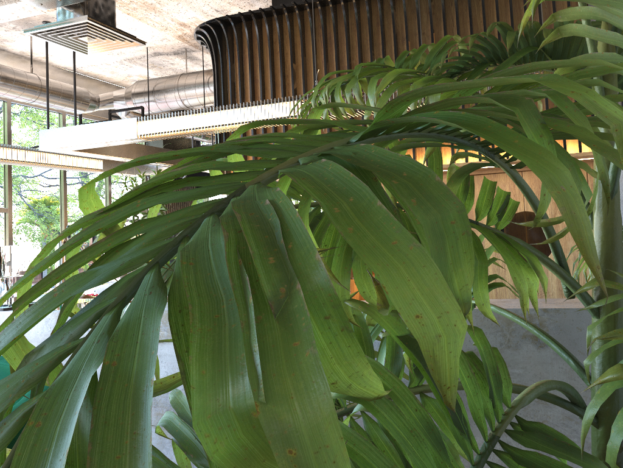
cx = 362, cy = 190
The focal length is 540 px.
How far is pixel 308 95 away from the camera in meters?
3.38

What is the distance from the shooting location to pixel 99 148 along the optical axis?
4395mm

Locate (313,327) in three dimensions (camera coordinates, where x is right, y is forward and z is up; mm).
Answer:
(-27, 301, -76)

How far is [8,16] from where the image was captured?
5.59 meters

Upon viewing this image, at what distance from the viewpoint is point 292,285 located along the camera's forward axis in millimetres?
303

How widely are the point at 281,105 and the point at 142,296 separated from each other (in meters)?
3.17

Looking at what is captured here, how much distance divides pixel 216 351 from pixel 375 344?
2.53 meters

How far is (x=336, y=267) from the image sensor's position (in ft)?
3.33

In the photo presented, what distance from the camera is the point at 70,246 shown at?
48 cm

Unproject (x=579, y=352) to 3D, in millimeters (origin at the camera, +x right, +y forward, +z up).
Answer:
(969, 2415, -722)

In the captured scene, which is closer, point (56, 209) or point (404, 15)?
point (404, 15)

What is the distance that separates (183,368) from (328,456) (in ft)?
0.45

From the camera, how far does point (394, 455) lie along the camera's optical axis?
1188 mm

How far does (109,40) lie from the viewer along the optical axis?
4.31 meters

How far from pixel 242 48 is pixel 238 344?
15.8 feet

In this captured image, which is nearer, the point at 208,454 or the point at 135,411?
the point at 208,454

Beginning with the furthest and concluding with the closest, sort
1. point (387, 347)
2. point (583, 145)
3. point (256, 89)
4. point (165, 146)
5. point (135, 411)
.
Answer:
point (165, 146) → point (256, 89) → point (583, 145) → point (387, 347) → point (135, 411)

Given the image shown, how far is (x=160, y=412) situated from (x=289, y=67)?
286 centimetres

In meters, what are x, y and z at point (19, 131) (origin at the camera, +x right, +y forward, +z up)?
(-5.16, 8.11, 0.88)

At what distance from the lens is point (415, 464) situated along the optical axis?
806mm

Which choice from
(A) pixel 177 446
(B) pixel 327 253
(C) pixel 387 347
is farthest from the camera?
(A) pixel 177 446

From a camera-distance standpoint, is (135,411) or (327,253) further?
(327,253)

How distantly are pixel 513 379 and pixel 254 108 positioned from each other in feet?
7.27
